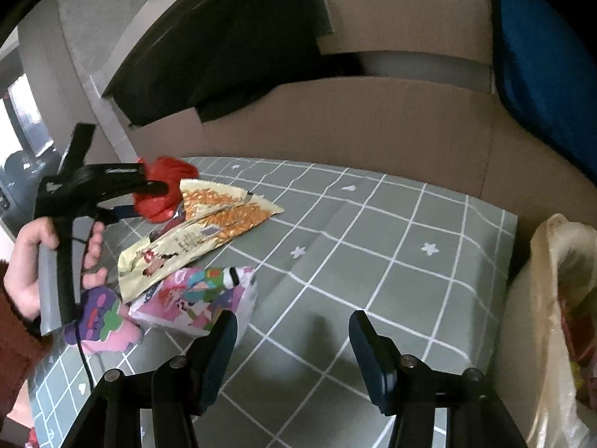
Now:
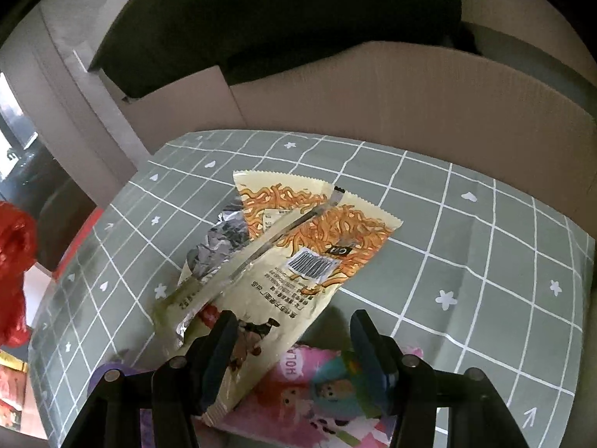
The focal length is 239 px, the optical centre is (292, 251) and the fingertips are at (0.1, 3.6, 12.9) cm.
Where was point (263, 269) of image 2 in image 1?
[184, 232]
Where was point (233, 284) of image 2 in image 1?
[166, 240]
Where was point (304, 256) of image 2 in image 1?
[210, 228]
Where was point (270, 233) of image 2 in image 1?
[197, 217]
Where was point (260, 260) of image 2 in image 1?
[185, 229]
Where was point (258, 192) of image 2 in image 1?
[193, 192]
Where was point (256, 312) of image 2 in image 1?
[170, 250]
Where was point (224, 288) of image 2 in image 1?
[161, 242]
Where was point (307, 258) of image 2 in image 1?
[212, 229]
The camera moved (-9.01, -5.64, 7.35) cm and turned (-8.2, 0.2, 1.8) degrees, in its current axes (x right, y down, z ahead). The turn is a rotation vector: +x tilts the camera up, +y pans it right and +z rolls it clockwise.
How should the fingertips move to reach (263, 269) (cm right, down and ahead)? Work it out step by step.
Match in image 1: (184, 232)
Lens distortion: too large to triangulate
Depth by eye ≈ 14.4 cm
Right of the camera = (x − centre x) × depth / focal length = (263 − 292) × 14.4 / 239 = -1.7 cm
Down from the camera = (y − centre y) × depth / focal length = (269 − 251) × 14.4 / 239 = 1.1 cm
Offset = (right, down, depth) − fingertips = (-1.7, 1.1, 14.4) − (0.1, 3.6, 12.9) = (-1.8, -2.5, 1.5) cm
Would closing now pinch that exact spot? no
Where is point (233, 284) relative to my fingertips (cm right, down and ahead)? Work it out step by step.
Match in image 1: (166, 240)
Lens distortion: significant, but it mostly cancels in the depth
Without the rotation = (166, 240) rotated by (8.2, -0.2, -1.8) degrees = (162, 209)
Shift in y = 209 − 284 = -75 px
Pixels from centre = 209 − 251 = -42 px
Depth = (focal length × move down − pixels from centre × move ahead) / shift = (239 × (-5.64) − (-42) × 7.35) / (-75) = (-1347.96 − (-308.7)) / (-75) = -1039.26 / (-75) = 13.9 cm
Right of the camera = (x − centre x) × depth / focal length = (233 − 292) × 13.9 / 239 = -3.4 cm
Down from the camera = (y − centre y) × depth / focal length = (284 − 251) × 13.9 / 239 = 1.9 cm
Offset = (right, down, depth) − fingertips = (-3.4, 1.9, 13.9) − (0.1, 3.6, 12.9) = (-3.5, -1.7, 1.0) cm
Would closing now pinch that exact spot? maybe
